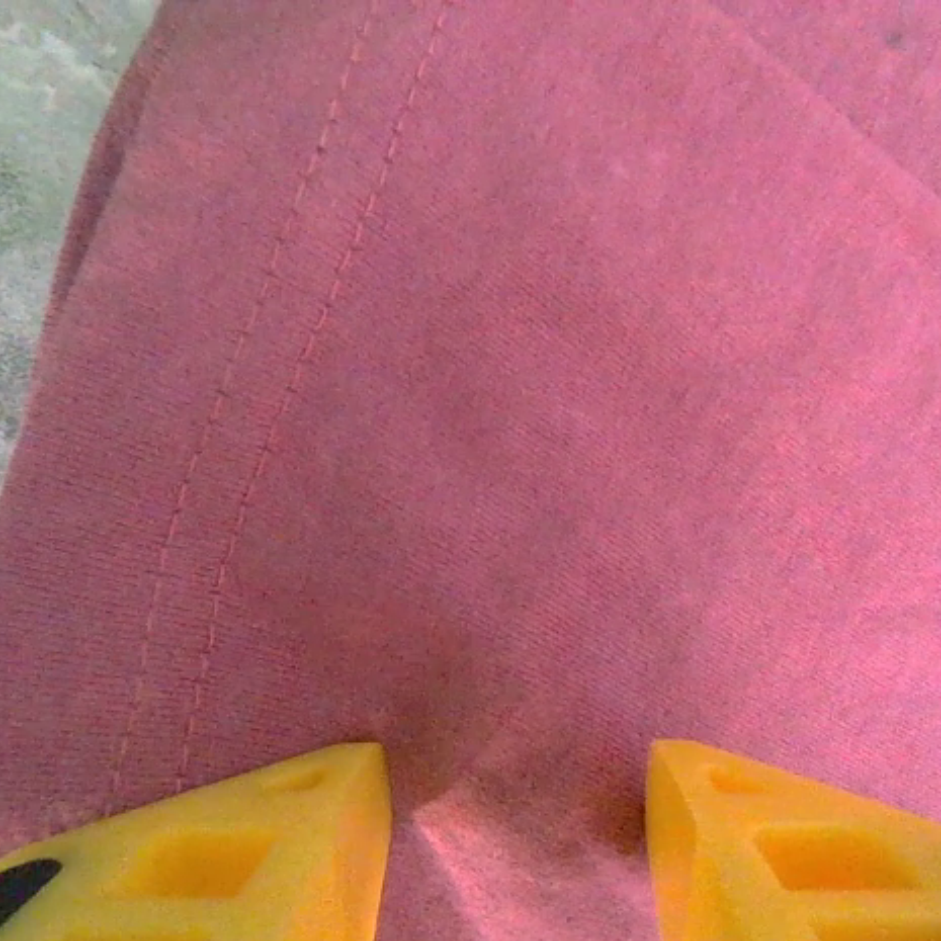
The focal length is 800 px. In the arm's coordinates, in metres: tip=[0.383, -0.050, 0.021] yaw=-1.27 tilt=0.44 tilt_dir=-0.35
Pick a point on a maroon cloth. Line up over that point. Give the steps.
Maroon cloth: pixel (616, 405)
Going straight down, the gripper lands at: (512, 781)
Gap right in the picture ≈ 0.014 m
Gap up in the picture ≈ 0.045 m
Picture right, in the arm's axes = (cos(yaw), sin(yaw)) = (cos(-1.27), sin(-1.27)) = (0.296, -0.955)
Picture up, in the arm's axes = (-sin(yaw), cos(yaw)) = (0.955, 0.296)
Move = gap right × picture right + gap up × picture up = 0.014 × (0.296, -0.955) + 0.045 × (0.955, 0.296) = (0.047, 0.000) m
Target = tip + move = (0.383, -0.050) + (0.047, 0.000) = (0.430, -0.050) m
Distance to move = √(0.047² + 0.000²) = 0.047 m
Lined up already (within 0.02 m)? 0.047 ≥ 0.02, so no
